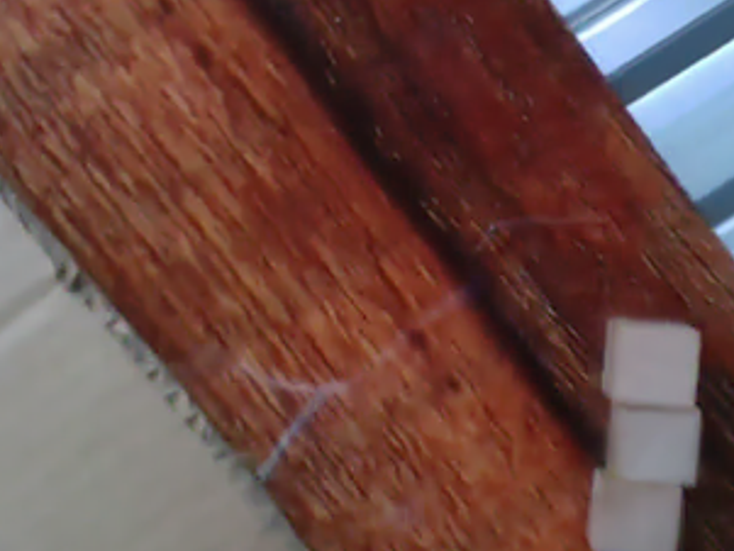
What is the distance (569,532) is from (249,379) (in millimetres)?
93

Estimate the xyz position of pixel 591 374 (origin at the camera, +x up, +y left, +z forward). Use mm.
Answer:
(-26, -58, 282)

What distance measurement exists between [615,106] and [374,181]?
0.065 meters

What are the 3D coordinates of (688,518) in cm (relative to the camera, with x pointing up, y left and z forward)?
(-6.4, -8.5, 28.2)

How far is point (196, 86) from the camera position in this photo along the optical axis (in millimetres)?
288

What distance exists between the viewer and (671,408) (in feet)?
0.861

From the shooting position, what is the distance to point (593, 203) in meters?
0.281

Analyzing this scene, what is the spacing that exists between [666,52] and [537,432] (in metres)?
0.105

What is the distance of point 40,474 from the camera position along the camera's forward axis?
11.35 inches

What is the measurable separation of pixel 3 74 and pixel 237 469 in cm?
11.5

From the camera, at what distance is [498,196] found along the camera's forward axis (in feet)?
0.928

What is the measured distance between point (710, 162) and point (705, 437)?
72 mm

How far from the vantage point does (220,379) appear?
11.46 inches

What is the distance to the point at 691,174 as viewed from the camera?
0.279 metres

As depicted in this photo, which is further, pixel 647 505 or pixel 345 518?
pixel 345 518

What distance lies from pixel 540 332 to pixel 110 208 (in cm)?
11.4

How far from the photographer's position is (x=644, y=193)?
280mm

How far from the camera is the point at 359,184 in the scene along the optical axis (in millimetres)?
286

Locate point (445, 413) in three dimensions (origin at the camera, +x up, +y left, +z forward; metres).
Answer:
(-0.036, -0.020, 0.286)
